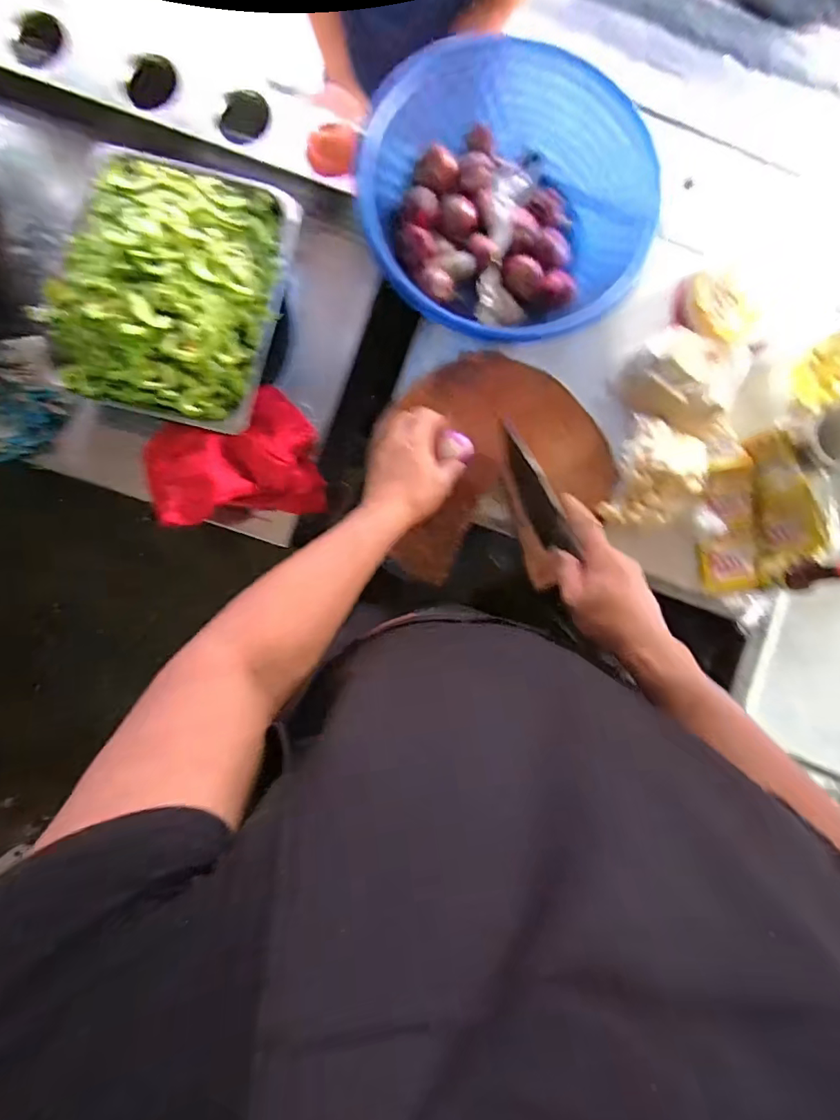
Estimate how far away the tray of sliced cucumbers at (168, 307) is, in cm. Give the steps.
Edges: (197, 167), (131, 412)
Physical span: about 30.1 cm
Span in the image = sqrt((197 - 131)^2 + (412 - 167)^2) = 254 px
Focal length: about 500 px
Depth = focal length * physical span / span in the image = 500 * 30.1 / 254 = 59.3 cm
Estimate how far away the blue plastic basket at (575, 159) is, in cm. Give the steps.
Edges: (506, 34), (506, 345)
Physical span: about 38.9 cm
Span in the image = 345 - 34 = 311 px
Depth = focal length * physical span / span in the image = 500 * 38.9 / 311 = 62.5 cm
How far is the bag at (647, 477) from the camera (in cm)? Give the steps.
Edges: (661, 420), (624, 525)
Physical span: about 14.5 cm
Span in the image = sqrt((661 - 624)^2 + (525 - 420)^2) = 111 px
Depth = focal length * physical span / span in the image = 500 * 14.5 / 111 = 65.3 cm
